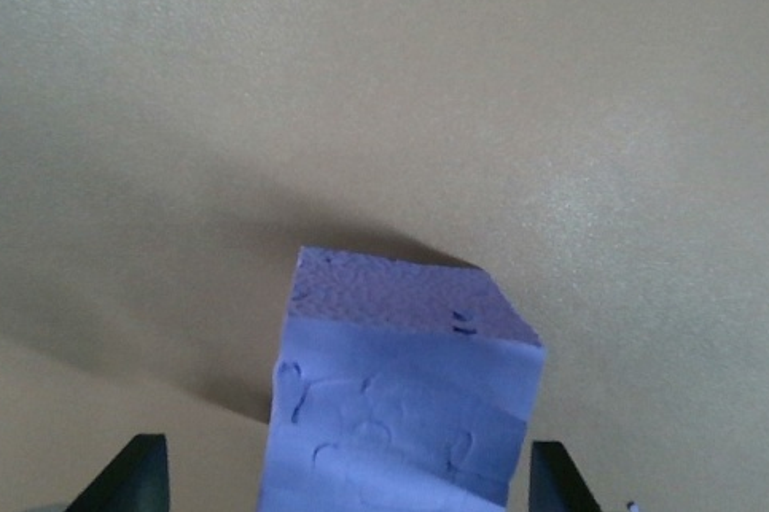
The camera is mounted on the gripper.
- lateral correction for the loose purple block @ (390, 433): Right
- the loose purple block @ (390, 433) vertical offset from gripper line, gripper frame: 2.1 cm up
